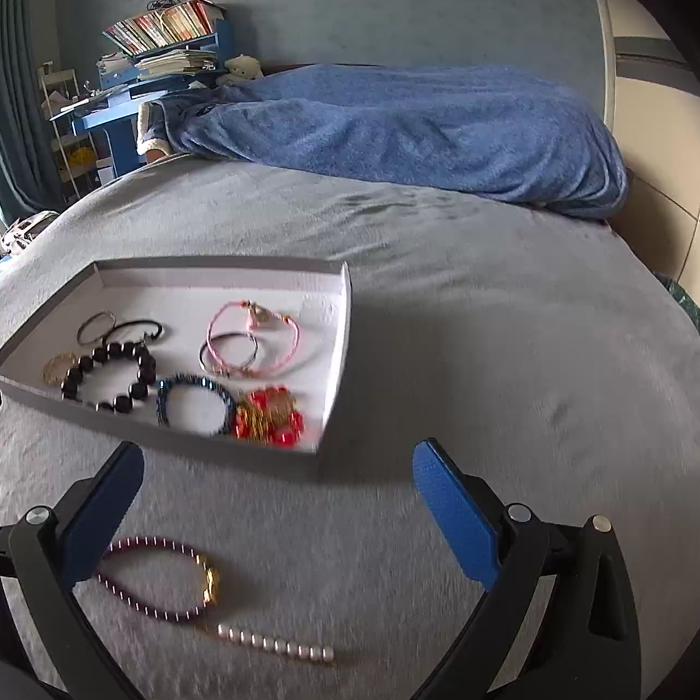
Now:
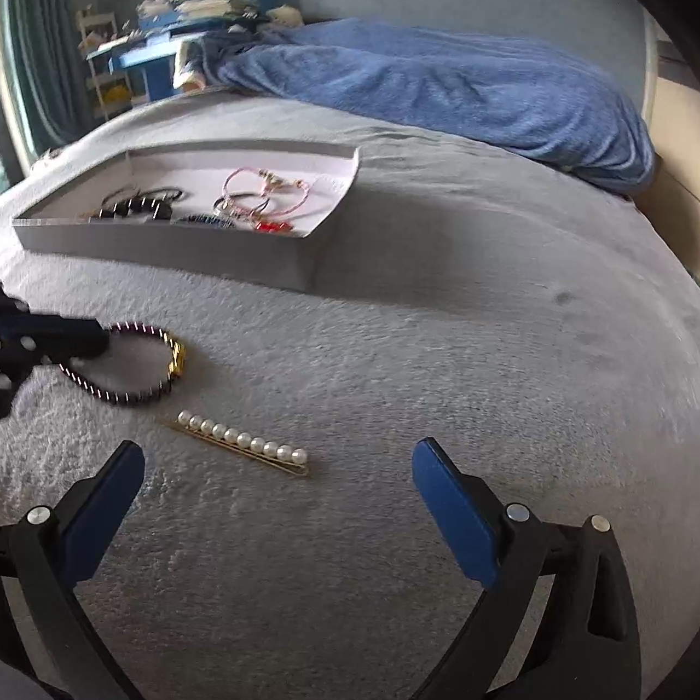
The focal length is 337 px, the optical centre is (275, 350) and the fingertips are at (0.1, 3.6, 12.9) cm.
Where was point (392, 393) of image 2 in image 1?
[401, 583]
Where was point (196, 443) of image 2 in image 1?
[239, 649]
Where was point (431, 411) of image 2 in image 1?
[435, 592]
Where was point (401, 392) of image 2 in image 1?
[409, 581]
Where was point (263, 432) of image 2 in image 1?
[294, 636]
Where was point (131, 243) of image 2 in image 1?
[123, 431]
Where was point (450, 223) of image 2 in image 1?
[448, 340]
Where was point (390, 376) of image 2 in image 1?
[399, 567]
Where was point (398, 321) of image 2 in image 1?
[404, 503]
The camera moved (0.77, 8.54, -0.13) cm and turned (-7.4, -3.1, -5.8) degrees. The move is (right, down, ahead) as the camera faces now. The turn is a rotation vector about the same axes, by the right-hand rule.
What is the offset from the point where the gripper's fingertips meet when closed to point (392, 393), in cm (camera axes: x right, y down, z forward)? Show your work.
Match in image 1: (401, 583)
Lens distortion: too large to triangulate
Depth by eye ≈ 14.2 cm
Right of the camera ≈ 5.2 cm
Down from the camera ≈ 1.9 cm
From the fingertips = (right, down, depth) - fingertips = (5.2, 1.9, 14.2) - (0.1, 3.6, 12.9) = (5.1, -1.7, 1.3) cm
Would the fingertips close on that exact spot? no
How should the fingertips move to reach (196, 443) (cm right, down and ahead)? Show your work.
Match in image 1: (239, 649)
Lens distortion: too large to triangulate
Depth by eye ≈ 13.0 cm
Right of the camera ≈ -3.2 cm
Down from the camera ≈ 3.7 cm
From the fingertips = (right, down, depth) - fingertips = (-3.2, 3.7, 13.0) - (0.1, 3.6, 12.9) = (-3.3, 0.1, 0.1) cm
Would the fingertips close on that exact spot? maybe
